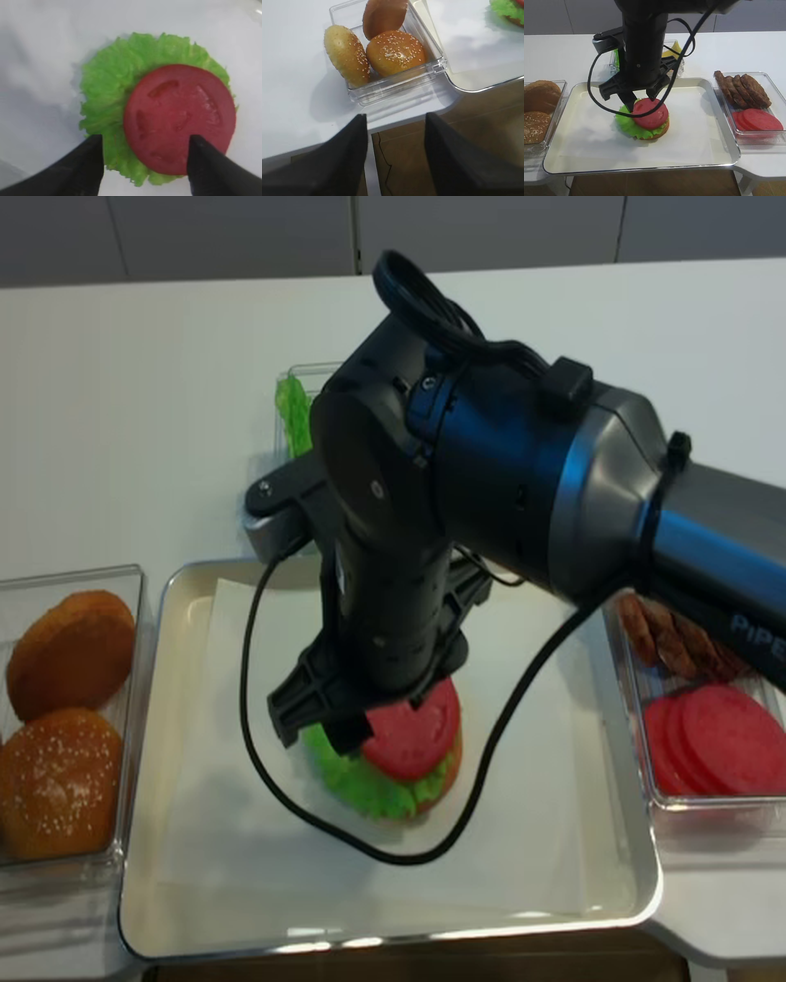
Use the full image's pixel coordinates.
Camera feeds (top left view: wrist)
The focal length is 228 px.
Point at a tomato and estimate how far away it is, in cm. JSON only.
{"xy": [179, 117], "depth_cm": 16.2}
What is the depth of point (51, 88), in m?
0.189
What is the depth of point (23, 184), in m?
0.070
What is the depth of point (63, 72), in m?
0.188
